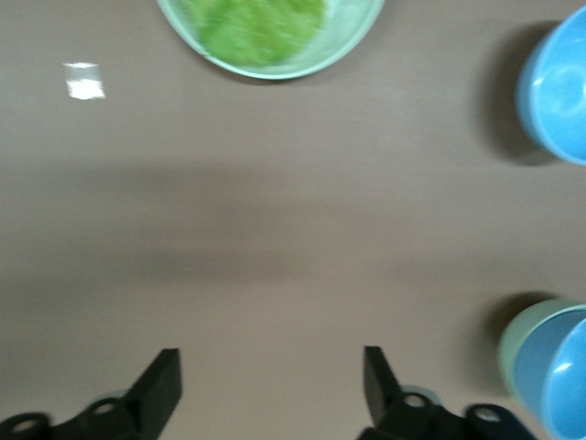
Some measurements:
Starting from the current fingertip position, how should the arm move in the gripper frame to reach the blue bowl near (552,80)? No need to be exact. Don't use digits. right by twenty-five centimetres, up by eighteen centimetres, forward by eighteen centimetres
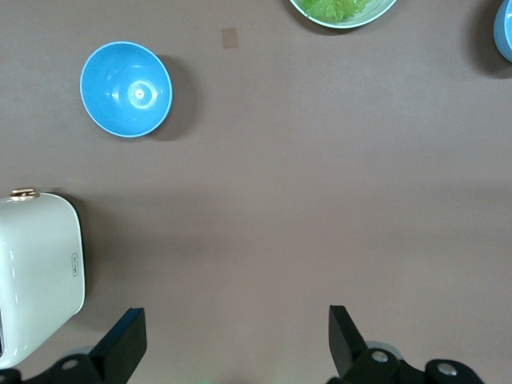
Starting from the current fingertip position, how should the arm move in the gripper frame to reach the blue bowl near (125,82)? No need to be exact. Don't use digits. left by twenty centimetres, up by twenty-one centimetres, forward by thirty-four centimetres
